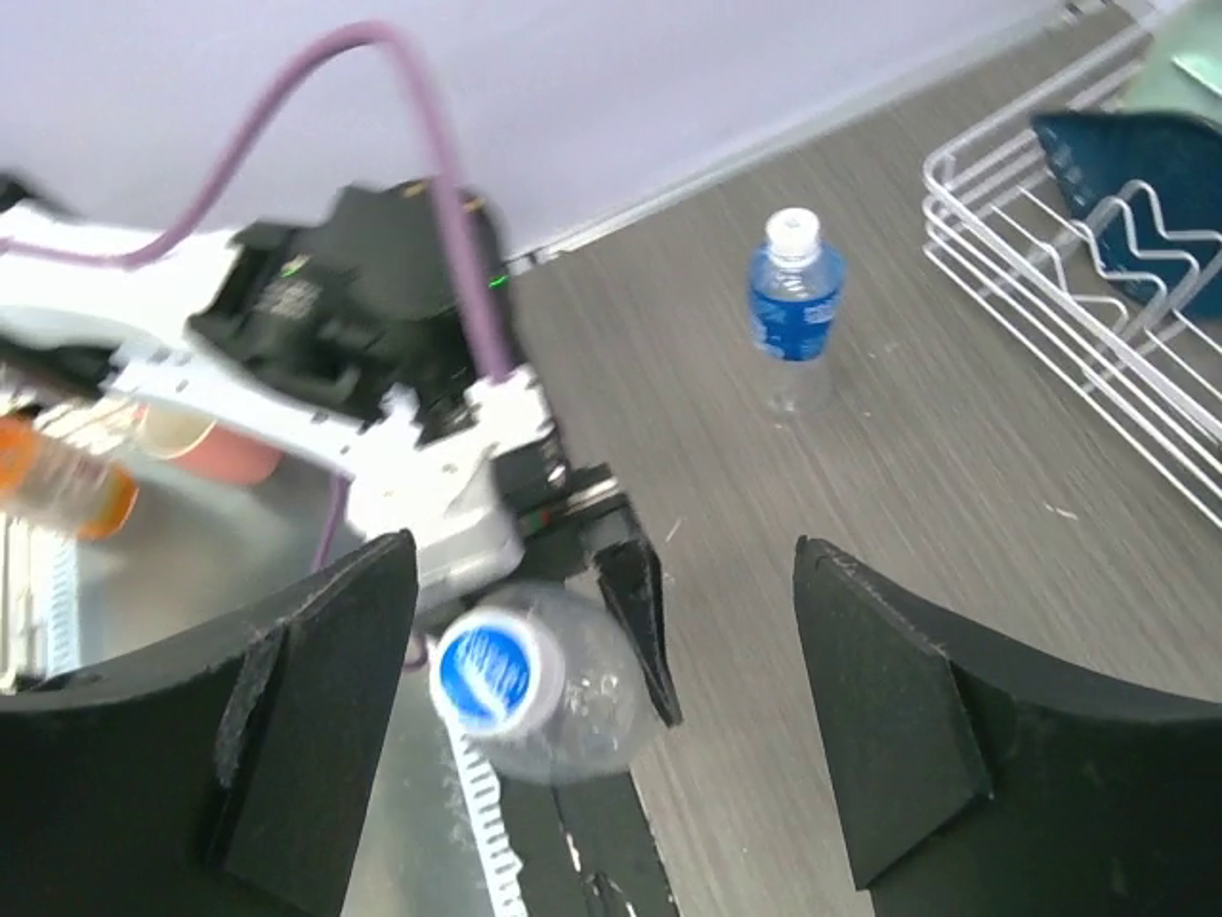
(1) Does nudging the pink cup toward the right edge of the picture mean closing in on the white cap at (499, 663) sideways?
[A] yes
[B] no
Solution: A
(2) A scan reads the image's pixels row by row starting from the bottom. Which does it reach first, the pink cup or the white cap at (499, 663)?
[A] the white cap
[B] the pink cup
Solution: A
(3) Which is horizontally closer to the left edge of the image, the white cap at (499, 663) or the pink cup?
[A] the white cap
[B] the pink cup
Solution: B
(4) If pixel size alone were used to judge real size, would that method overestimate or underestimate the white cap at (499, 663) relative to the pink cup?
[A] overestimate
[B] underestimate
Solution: A
